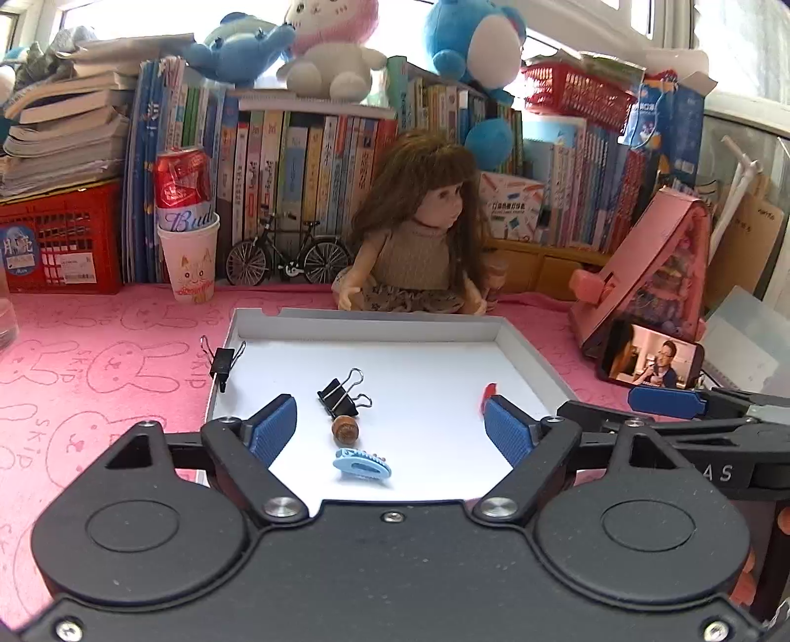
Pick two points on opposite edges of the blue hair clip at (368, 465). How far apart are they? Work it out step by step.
True span ≈ 3.8 cm
Edges: (335, 456), (391, 471)
Span in pixels = √((391 − 335)² + (471 − 456)²) = 58 px
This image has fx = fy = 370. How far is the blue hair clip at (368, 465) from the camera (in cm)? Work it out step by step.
Depth = focal length × true span / span in pixels = 370 × 3.8 / 58 = 24.2 cm
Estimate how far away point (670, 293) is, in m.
0.39
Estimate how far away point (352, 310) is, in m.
0.41
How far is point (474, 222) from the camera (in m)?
0.44
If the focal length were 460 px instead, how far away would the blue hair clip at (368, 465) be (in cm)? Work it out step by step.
Depth = focal length × true span / span in pixels = 460 × 3.8 / 58 = 30.1 cm
